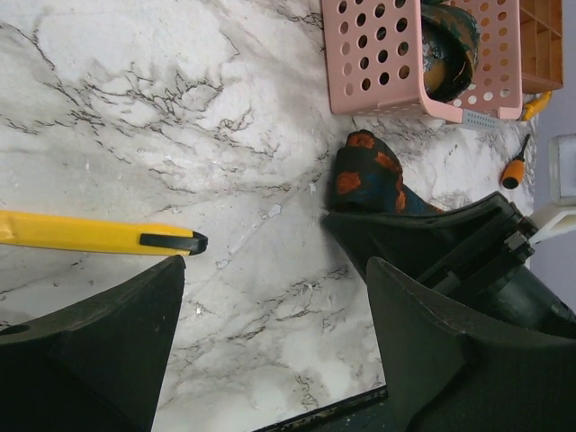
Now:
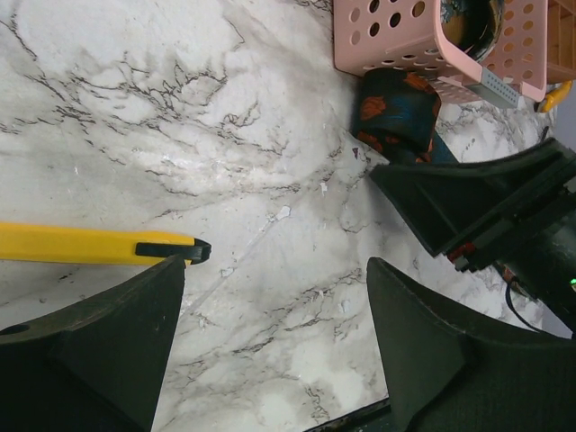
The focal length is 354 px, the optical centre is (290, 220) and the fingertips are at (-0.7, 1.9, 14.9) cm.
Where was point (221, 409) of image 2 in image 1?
[216, 391]
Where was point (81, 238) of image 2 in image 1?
[91, 228]
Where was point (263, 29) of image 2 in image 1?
[256, 42]
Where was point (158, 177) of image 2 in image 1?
[160, 175]
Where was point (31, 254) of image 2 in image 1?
[45, 241]
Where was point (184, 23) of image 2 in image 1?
[184, 37]
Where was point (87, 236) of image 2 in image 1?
[97, 226]
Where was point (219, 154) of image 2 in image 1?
[215, 155]
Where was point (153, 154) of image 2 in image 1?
[156, 154]
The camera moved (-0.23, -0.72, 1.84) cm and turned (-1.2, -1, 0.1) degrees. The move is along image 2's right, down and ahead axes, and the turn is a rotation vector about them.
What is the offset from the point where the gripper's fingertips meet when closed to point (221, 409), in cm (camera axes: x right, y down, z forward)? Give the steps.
Same point in image 1: (216, 391)
Lens distortion: small
Without the rotation = (216, 391) rotated by (1.2, 1, -0.1) degrees = (223, 381)
Disparity in y = 381 - 409 = -28 px
Pixels from centre = 381 - 220 = 161 px
Depth = (focal length * move down - pixels from centre * move ahead) / disparity = (354 * (-0.72) - 161 * 1.84) / (-28) = (-254.88 - 296.24) / (-28) = -551.12 / (-28) = 19.7 cm
Right of the camera = (x - centre x) * depth / focal length = (221 - 290) * 19.7 / 354 = -3.8 cm
Down from the camera = (y - centre y) * depth / focal length = (409 - 220) * 19.7 / 354 = 10.5 cm
Offset = (right, down, depth) - fingertips = (-3.8, 10.5, 19.7) - (-0.7, 1.9, 14.9) = (-3.1, 8.6, 4.8) cm
Between the fingers? no
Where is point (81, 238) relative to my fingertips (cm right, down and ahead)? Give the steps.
Same point in image 1: (91, 228)
Lens distortion: small
Without the rotation = (91, 228) rotated by (1.2, 1, -0.1) degrees = (99, 221)
Disparity in x = 99 - 81 = 18 px
Pixels from centre = 99 - 290 = -191 px
Depth = (focal length * move right - pixels from centre * move ahead) / disparity = (354 * (-0.23) - (-191) * 1.84) / 18 = (-81.42 - (-351.44)) / 18 = 270.02 / 18 = 15.0 cm
Right of the camera = (x - centre x) * depth / focal length = (81 - 290) * 15.0 / 354 = -8.9 cm
Down from the camera = (y - centre y) * depth / focal length = (238 - 220) * 15.0 / 354 = 0.8 cm
Offset = (right, down, depth) - fingertips = (-8.9, 0.8, 15.0) - (-0.7, 1.9, 14.9) = (-8.2, -1.1, 0.1) cm
Between the fingers? no
